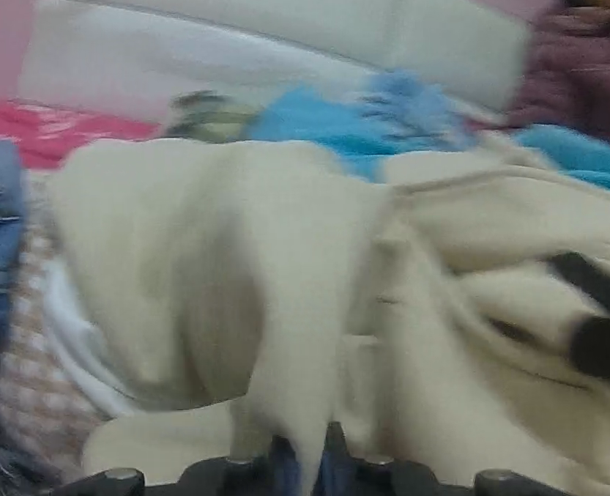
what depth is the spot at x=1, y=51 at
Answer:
33.1in
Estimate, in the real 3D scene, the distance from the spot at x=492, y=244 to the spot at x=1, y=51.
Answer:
37.9in
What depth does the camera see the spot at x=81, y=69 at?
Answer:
33.8in
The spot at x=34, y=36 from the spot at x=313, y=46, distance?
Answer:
19.4in
